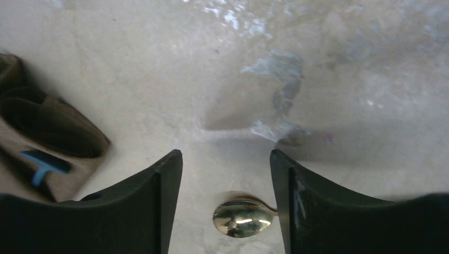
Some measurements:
Prompt: In the real world, how wide is the gold spoon in cm? Answer in a sentence.
Response: To fit around the gold spoon, the fingers should spread 4.5 centimeters.

Prompt: Estimate depth: the gold spoon. Use cm. Answer in a sentence.
Response: From where the picture was taken, the gold spoon is about 17.6 centimeters away.

Prompt: Between the brown napkin near (x=44, y=126) and the gold spoon near (x=243, y=215), what's the distance in cm? Answer in a sentence.
Response: From the brown napkin near (x=44, y=126) to the gold spoon near (x=243, y=215) it is 18.6 centimeters.

